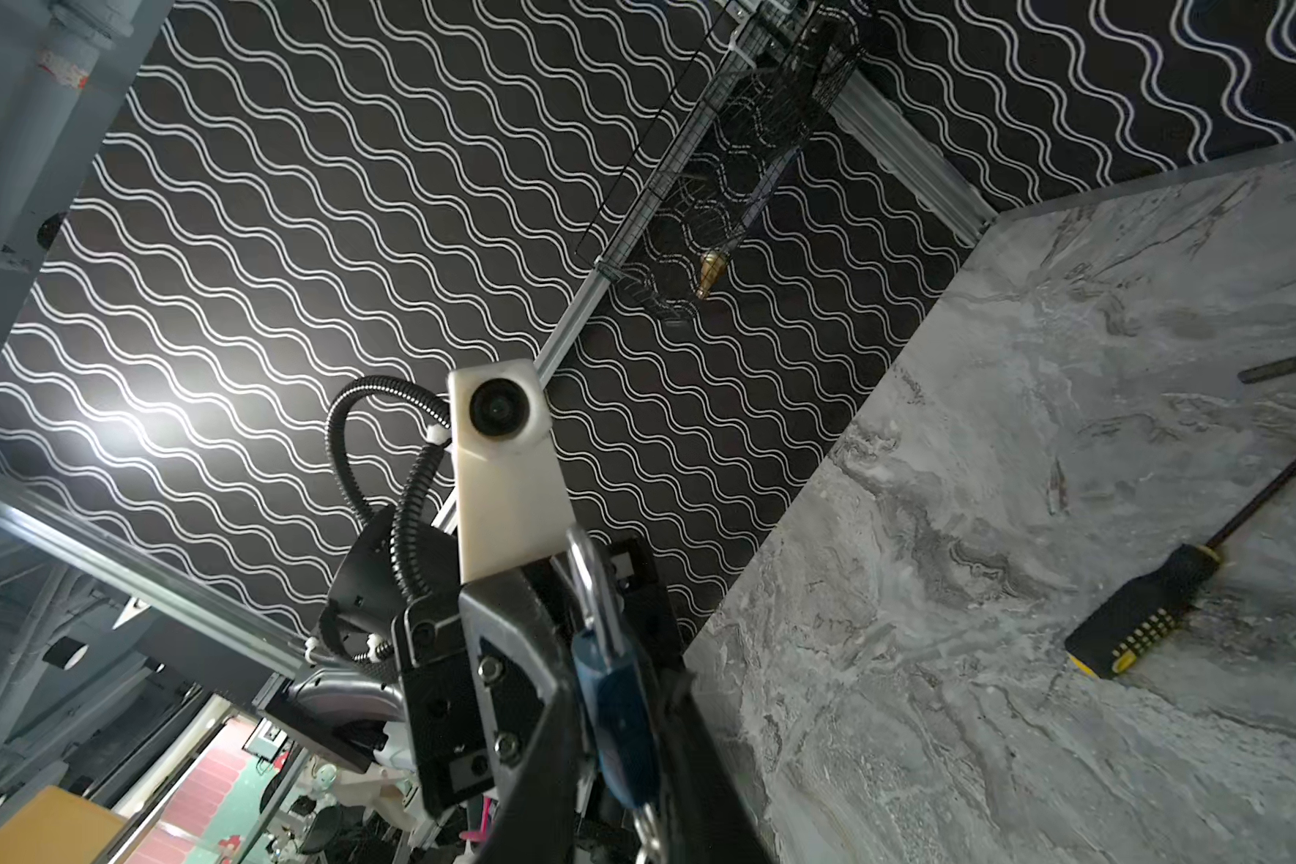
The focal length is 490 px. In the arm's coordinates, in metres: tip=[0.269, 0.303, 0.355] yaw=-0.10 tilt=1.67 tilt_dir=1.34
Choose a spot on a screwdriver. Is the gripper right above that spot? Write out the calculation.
Screwdriver: at (1149, 605)
Spot straight below the gripper: below the image
Gap right in the image ≈ 0.113 m
Gap up in the image ≈ 0.170 m
Image right, in the arm's axes = (cos(yaw), sin(yaw)) = (cos(-0.10), sin(-0.10)) = (0.995, -0.100)
Image up, in the arm's axes = (-sin(yaw), cos(yaw)) = (0.100, 0.995)
Move = gap right · image right + gap up · image up = 0.113 · (0.995, -0.100) + 0.170 · (0.100, 0.995) = (0.129, 0.158) m
Target = tip + move = (0.269, 0.303) + (0.129, 0.158) = (0.398, 0.461) m
Distance to move = √(0.129² + 0.158²) = 0.204 m
Lined up (within 0.02 m)? 0.204 ≥ 0.02, so no
